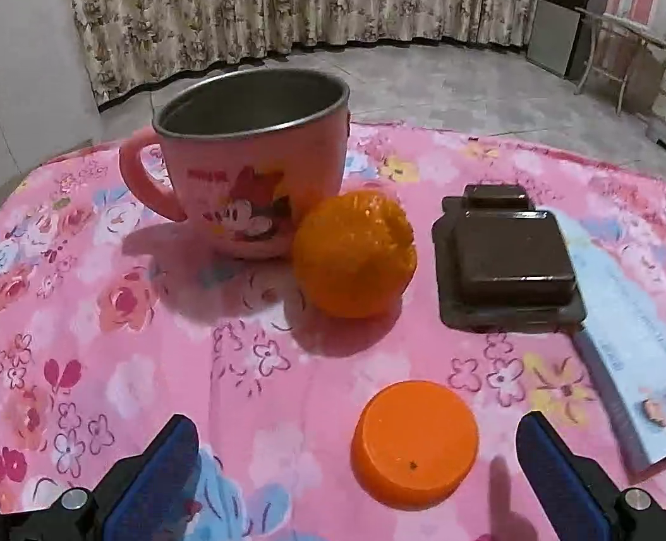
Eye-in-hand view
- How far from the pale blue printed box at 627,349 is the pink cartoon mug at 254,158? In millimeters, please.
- Approximately 160 millimeters.
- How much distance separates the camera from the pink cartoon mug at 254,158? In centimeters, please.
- I'd estimate 12.4 centimeters.
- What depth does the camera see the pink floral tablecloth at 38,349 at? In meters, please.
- Its depth is about 0.144 meters.
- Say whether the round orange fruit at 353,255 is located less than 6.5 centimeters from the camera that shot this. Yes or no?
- no
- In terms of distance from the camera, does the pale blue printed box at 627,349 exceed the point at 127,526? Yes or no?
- yes
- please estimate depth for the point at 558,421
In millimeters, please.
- It's 117 millimeters away.
